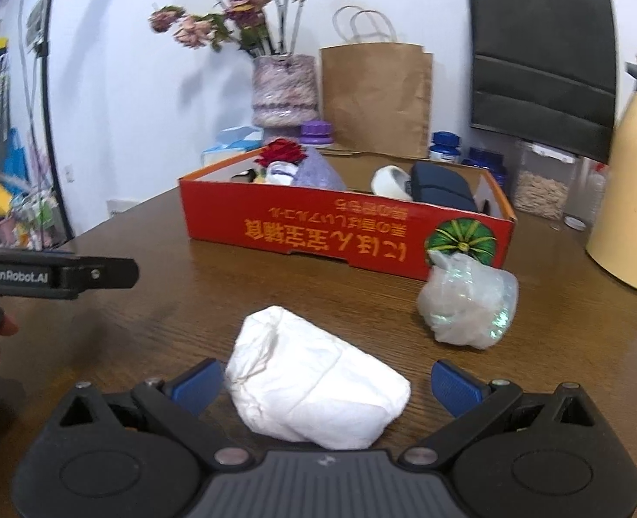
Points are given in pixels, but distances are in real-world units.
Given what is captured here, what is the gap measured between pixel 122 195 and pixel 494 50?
1.223m

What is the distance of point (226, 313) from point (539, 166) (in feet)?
1.659

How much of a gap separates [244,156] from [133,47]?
2.659ft

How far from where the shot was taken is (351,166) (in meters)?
0.470

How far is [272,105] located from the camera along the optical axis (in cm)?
54.6

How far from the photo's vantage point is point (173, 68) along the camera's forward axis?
730 millimetres

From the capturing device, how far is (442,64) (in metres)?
0.499

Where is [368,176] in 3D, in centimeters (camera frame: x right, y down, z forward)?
(7.4, -12.4, 46.7)

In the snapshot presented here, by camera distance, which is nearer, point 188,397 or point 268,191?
point 188,397

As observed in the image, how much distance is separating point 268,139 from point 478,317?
0.548 m

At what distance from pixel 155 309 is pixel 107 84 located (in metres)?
1.115

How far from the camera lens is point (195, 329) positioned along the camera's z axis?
8.40 inches

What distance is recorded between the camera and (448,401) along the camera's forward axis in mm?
107

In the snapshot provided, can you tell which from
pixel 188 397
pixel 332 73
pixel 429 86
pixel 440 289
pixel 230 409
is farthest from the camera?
pixel 332 73

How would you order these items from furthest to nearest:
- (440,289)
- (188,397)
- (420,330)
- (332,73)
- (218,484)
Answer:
1. (332,73)
2. (420,330)
3. (440,289)
4. (188,397)
5. (218,484)

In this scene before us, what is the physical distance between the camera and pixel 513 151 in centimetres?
46.8

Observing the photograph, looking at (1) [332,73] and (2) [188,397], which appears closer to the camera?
(2) [188,397]

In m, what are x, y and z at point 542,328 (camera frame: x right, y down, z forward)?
(0.180, 0.052, 0.208)

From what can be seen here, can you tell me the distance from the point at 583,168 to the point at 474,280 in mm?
545

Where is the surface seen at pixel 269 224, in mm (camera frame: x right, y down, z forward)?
(-46, -32, 297)

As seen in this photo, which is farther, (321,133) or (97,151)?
(97,151)

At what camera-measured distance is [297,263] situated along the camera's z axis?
11.60 inches

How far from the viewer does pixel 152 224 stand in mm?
401
